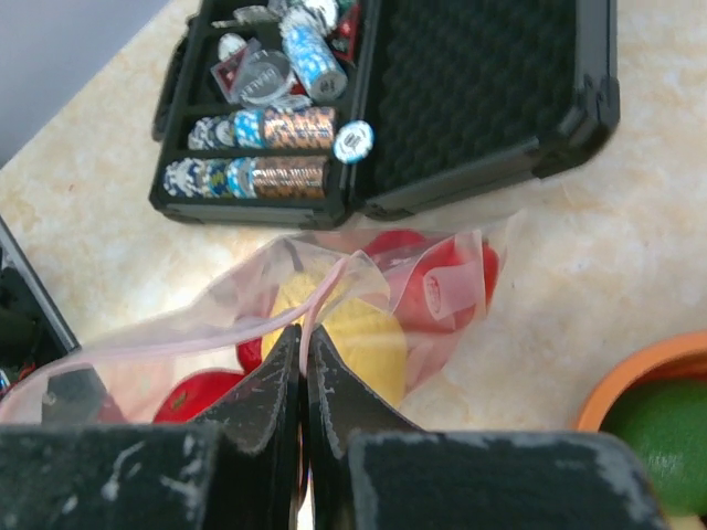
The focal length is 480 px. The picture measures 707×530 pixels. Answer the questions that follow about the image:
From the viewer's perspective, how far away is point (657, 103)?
0.450m

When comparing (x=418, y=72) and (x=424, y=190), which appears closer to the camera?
(x=424, y=190)

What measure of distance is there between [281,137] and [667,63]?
0.364 metres

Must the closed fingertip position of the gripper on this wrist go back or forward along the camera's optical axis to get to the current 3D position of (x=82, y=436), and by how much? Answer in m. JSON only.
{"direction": "back", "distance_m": 0.116}

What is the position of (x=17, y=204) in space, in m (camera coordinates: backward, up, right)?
(-0.588, 0.079, -0.440)

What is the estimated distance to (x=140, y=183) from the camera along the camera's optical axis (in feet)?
1.817

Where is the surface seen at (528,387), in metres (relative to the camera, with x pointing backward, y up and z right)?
(-0.403, -0.101, 0.143)

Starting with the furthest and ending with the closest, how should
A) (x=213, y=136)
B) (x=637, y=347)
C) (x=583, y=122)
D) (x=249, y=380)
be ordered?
(x=213, y=136), (x=637, y=347), (x=583, y=122), (x=249, y=380)

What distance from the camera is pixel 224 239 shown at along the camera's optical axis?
0.506m

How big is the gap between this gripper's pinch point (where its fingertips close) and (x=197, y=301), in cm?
36.3

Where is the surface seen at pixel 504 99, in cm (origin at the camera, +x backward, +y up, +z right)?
(-34.4, 11.6, 10.5)

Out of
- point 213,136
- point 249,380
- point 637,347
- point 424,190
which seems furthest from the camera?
point 213,136

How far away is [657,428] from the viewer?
0.246m

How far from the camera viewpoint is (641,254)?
16.34 inches

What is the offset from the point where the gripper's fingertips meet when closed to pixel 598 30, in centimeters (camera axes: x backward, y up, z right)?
(-14.0, 15.8, 15.7)

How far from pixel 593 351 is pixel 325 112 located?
30.9cm

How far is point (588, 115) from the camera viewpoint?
266mm

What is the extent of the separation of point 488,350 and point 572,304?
80 mm

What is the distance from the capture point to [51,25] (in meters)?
0.604

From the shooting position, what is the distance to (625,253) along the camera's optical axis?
0.417 meters

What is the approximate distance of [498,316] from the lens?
424 mm

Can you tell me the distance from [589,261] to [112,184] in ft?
1.721

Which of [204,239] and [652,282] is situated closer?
[652,282]

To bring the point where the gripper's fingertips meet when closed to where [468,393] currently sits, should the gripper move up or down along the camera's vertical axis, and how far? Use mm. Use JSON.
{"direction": "down", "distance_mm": 87}

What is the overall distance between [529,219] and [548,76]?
0.154 m

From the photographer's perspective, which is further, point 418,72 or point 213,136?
point 213,136

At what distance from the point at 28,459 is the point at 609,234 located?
0.464 m
